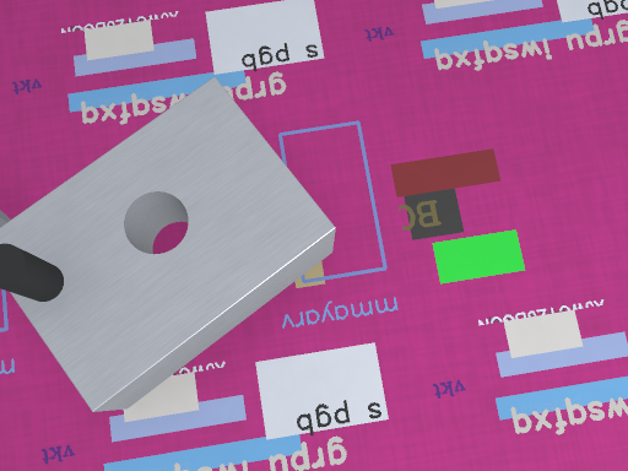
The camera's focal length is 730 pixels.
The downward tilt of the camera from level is 78 deg.
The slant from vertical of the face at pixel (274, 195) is 90 deg.
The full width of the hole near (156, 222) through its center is 3.8 centimeters.
